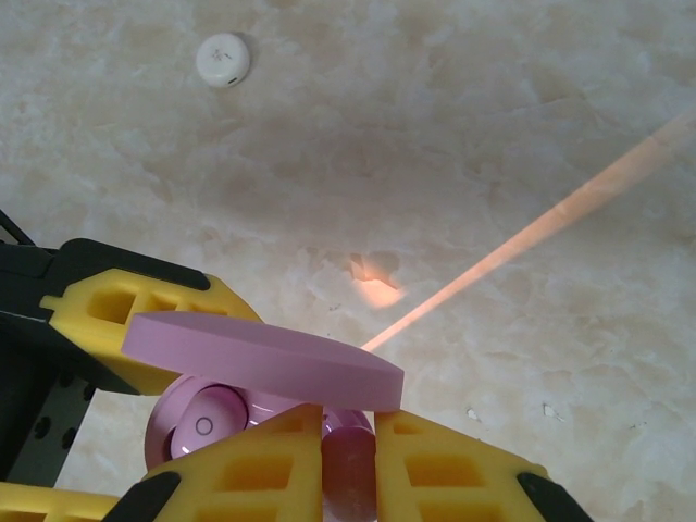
Does the camera see point (94, 27) from a shorter distance than point (551, 364)?
no
is the flat white round disc at (223, 59) closer than 76 cm to the camera
yes
Camera distance of point (265, 249), in cm? Tell me briefly.
Estimated at 35.6 cm.
